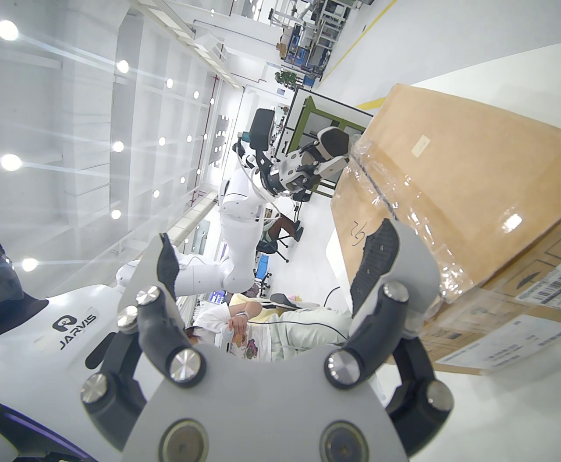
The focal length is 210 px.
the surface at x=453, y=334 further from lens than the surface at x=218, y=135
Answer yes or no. no
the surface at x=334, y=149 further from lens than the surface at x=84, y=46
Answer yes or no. no
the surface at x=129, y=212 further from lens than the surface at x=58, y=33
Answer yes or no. yes
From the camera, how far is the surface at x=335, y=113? 1.74 meters
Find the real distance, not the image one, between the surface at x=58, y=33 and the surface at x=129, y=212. 3.49 meters
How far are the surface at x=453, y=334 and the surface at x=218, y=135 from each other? 7.41 meters
